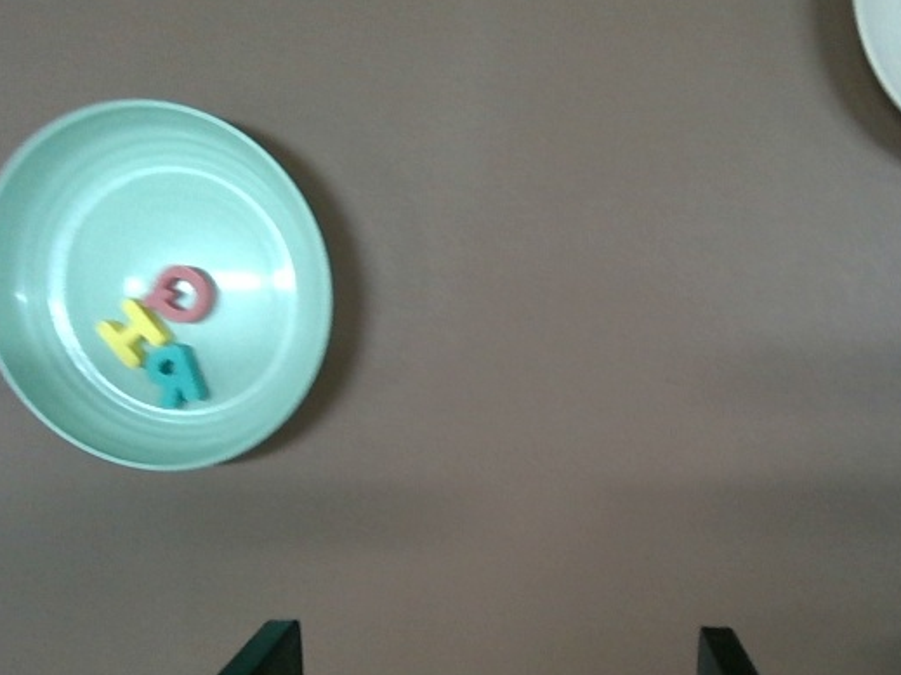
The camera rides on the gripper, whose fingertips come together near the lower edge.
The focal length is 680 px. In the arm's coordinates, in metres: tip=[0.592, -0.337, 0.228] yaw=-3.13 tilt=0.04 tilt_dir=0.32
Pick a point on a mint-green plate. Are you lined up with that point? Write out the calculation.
Mint-green plate: pixel (127, 190)
Going straight down, the gripper lands at: (541, 471)
Error right in the picture ≈ -0.229 m
Error up in the picture ≈ 0.164 m
Picture right, in the arm's axes = (cos(yaw), sin(yaw)) = (cos(-3.13), sin(-3.13)) = (-1.000, -0.012)
Picture up, in the arm's axes = (-sin(yaw), cos(yaw)) = (0.012, -1.000)
Move = error right × picture right + error up × picture up = -0.229 × (-1.000, -0.012) + 0.164 × (0.012, -1.000) = (0.231, -0.161) m
Target = tip + move = (0.592, -0.337) + (0.231, -0.161) = (0.823, -0.498) m
Length of the move = √(0.231² + (-0.161)²) = 0.282 m
Lined up (within 0.02 m)? 0.282 ≥ 0.02, so no
